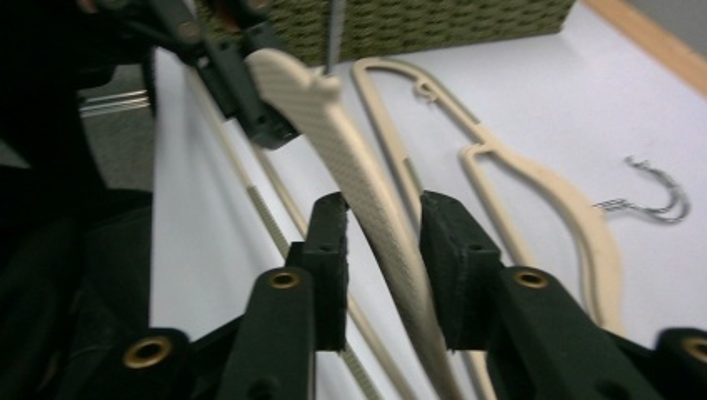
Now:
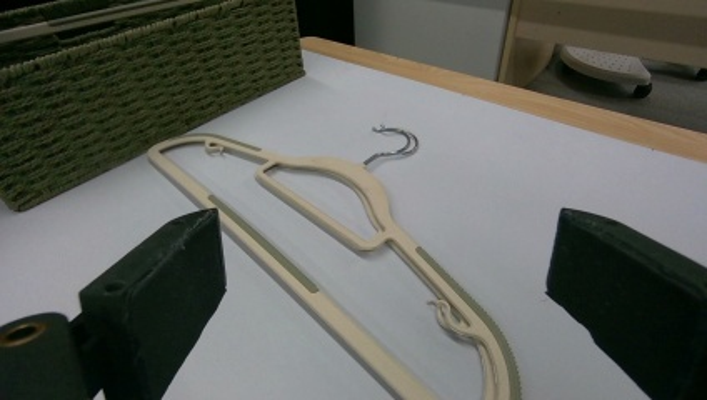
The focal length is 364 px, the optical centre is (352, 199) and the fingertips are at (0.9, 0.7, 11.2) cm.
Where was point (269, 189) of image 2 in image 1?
[471, 181]
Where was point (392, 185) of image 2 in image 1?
[629, 259]
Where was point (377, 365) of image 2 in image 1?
out of view
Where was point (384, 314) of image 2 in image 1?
out of view
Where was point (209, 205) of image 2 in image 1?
[402, 171]
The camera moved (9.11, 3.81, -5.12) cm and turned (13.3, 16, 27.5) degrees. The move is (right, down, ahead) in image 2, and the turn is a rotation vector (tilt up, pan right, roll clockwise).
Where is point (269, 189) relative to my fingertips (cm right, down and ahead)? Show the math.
In image 1: (471, 181)
Lens distortion: small
Without the rotation = (471, 181) rotated by (-13.3, -16, -27.5) degrees = (368, 235)
Shift in x = 368 − 269 = 99 px
Pixels from centre = 368 − 352 = 16 px
Depth = (focal length × move right − pixels from centre × move ahead) ÷ shift = (364 × 9.11 − 16 × (-5.12)) ÷ 99 = (3316.04 − (-81.92)) ÷ 99 = 3397.96 ÷ 99 = 34.3 cm
Right of the camera = (x − centre x) × depth ÷ focal length = (269 − 352) × 34.3 ÷ 364 = -7.8 cm
Down from the camera = (y − centre y) × depth ÷ focal length = (189 − 199) × 34.3 ÷ 364 = -0.9 cm
From the fingertips = (right, down, depth) − fingertips = (-7.8, -0.9, 34.3) − (0.9, 0.7, 11.2) = (-8.7, -1.6, 23.1) cm
Between the fingers? no
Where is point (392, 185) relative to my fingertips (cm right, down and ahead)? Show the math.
In image 1: (629, 259)
Lens distortion: small
Without the rotation = (629, 259) rotated by (-13.3, -16, -27.5) degrees = (516, 232)
Shift in x = 516 − 392 = 124 px
Pixels from centre = 516 − 352 = 164 px
Depth = (focal length × move right − pixels from centre × move ahead) ÷ shift = (364 × 9.11 − 164 × (-5.12)) ÷ 124 = (3316.04 − (-839.68)) ÷ 124 = 4155.72 ÷ 124 = 33.5 cm
Right of the camera = (x − centre x) × depth ÷ focal length = (392 − 352) × 33.5 ÷ 364 = 3.7 cm
Down from the camera = (y − centre y) × depth ÷ focal length = (185 − 199) × 33.5 ÷ 364 = -1.3 cm
From the fingertips = (right, down, depth) − fingertips = (3.7, -1.3, 33.5) − (0.9, 0.7, 11.2) = (2.8, -2.0, 22.3) cm
Between the fingers? no
